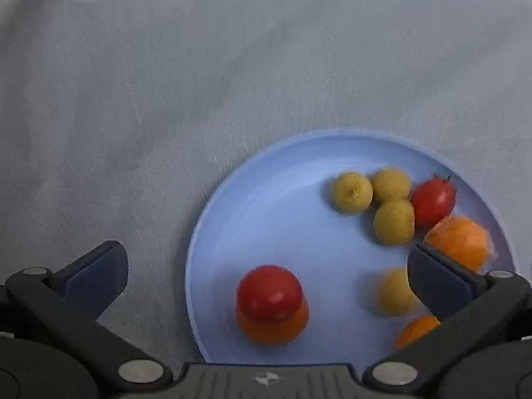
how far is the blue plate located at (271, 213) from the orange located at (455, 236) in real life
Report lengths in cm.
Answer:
11.1 cm
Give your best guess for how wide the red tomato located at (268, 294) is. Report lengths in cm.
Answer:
3.0 cm
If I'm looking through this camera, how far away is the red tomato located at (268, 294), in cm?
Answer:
18.5 cm
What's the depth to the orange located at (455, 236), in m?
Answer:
0.228 m
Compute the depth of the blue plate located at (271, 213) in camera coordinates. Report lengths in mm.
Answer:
261 mm
